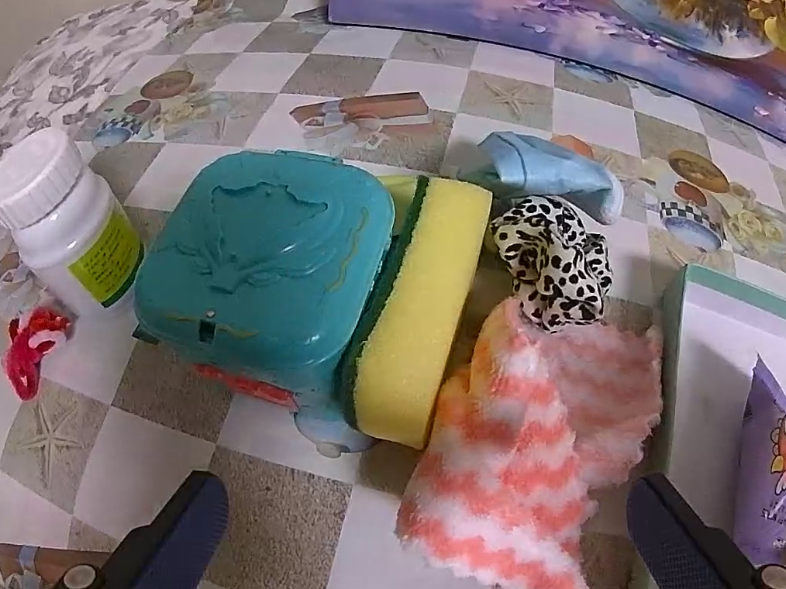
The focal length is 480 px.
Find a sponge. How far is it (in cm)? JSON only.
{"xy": [394, 366], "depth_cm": 14.2}
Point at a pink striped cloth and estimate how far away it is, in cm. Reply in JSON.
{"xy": [549, 418], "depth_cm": 18.1}
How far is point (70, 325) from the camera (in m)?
0.220
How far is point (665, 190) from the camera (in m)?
0.280
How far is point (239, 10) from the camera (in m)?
0.377
